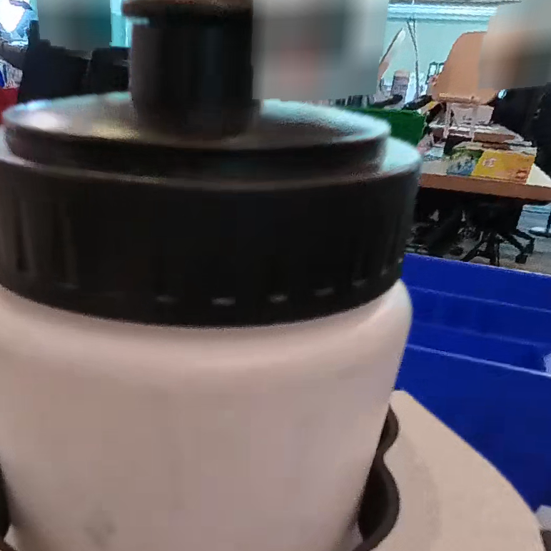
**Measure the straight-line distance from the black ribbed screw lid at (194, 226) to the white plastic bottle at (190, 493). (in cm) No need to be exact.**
Around 3 cm, point to point.

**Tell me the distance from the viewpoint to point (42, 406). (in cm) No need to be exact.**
7 cm or so.

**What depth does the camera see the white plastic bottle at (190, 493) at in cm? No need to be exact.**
The white plastic bottle at (190, 493) sits about 7 cm away.

